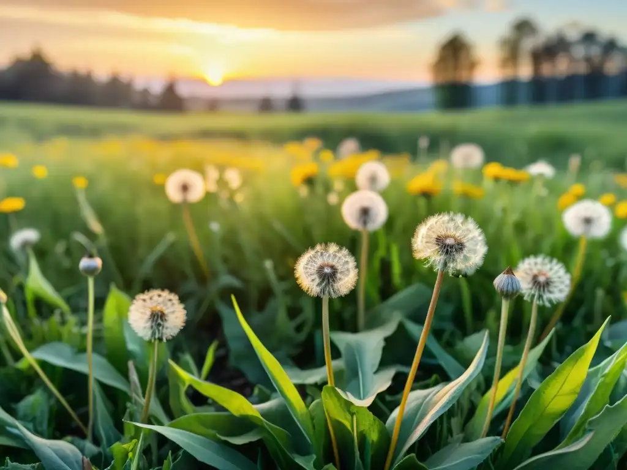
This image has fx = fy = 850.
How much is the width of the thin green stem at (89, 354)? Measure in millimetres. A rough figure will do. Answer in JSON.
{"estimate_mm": 4}

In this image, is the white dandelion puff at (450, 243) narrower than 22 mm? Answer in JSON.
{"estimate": false}

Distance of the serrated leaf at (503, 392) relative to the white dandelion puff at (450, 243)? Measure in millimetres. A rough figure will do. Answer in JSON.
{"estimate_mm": 165}

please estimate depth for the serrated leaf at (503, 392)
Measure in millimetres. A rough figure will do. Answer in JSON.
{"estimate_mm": 595}

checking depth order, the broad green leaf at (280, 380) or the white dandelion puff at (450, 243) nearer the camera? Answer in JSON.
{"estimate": "white dandelion puff"}

